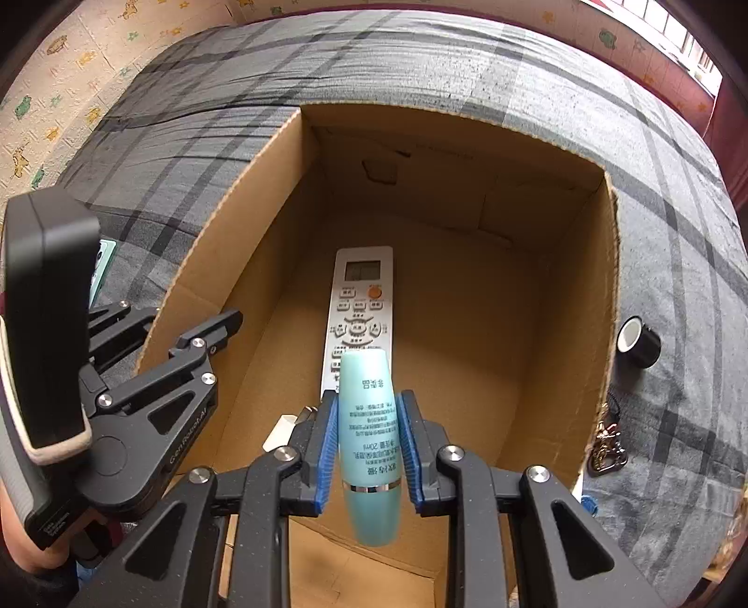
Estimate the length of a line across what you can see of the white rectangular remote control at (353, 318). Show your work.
Physical span ≈ 4.5 cm
Edge pixels: (328, 318), (391, 320)
Span in the image = √((391 − 328)² + (320 − 318)²) = 63 px
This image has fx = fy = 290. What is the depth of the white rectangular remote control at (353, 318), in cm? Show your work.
Depth = focal length × physical span ÷ span in the image = 290 × 4.5 ÷ 63 = 20.7 cm
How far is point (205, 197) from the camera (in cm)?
29.1
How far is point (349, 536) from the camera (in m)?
0.18
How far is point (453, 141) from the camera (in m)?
0.15
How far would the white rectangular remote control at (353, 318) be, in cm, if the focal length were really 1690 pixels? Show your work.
Depth = focal length × physical span ÷ span in the image = 1690 × 4.5 ÷ 63 = 120.7 cm
